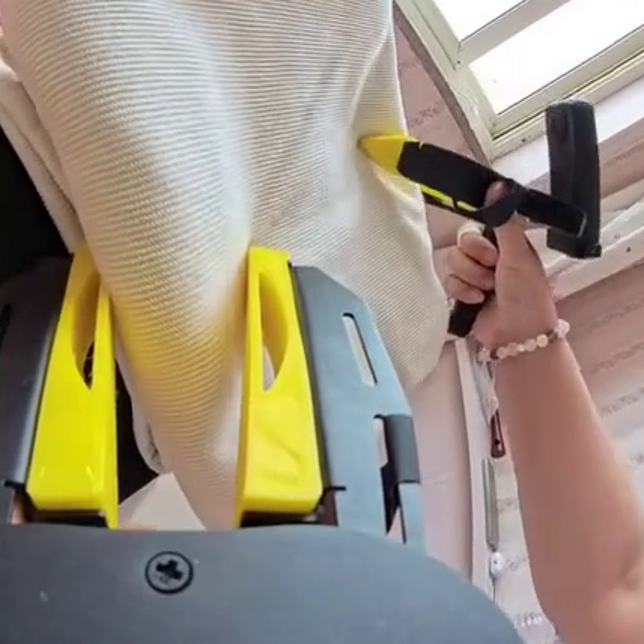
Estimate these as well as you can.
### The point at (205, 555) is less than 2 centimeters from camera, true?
no

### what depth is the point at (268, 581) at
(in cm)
5 centimeters

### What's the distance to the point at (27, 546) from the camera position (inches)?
2 inches

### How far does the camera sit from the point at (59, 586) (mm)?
44 millimeters

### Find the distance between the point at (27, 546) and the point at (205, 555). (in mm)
25 millimeters

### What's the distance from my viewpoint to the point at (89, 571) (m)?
0.05 meters

